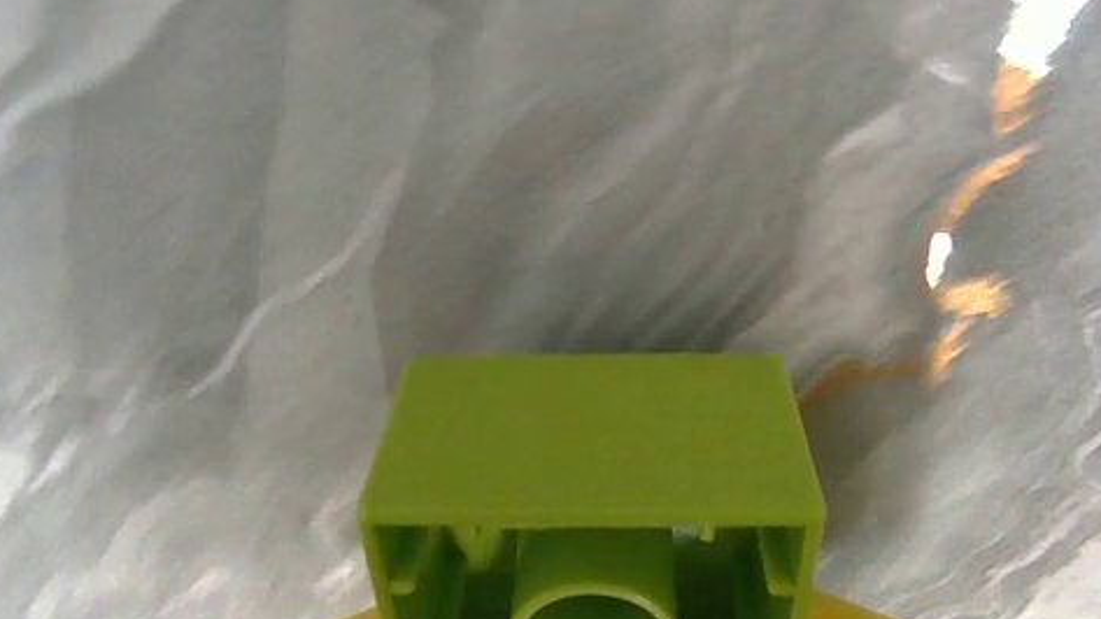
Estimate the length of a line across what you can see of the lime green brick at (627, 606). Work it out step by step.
Actual span: about 3.1 cm
Endpoints: (380, 606), (804, 606)
Span in pixels = 804 - 380 = 424 px
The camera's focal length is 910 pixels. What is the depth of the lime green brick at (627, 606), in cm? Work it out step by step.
Distance from the camera = focal length * actual span / span in pixels = 910 * 3.1 / 424 = 6.7 cm
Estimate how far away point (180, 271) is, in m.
0.088
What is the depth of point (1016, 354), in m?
0.084
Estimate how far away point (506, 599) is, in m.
0.080
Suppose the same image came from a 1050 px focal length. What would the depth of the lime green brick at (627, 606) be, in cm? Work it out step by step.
Distance from the camera = focal length * actual span / span in pixels = 1050 * 3.1 / 424 = 7.7 cm
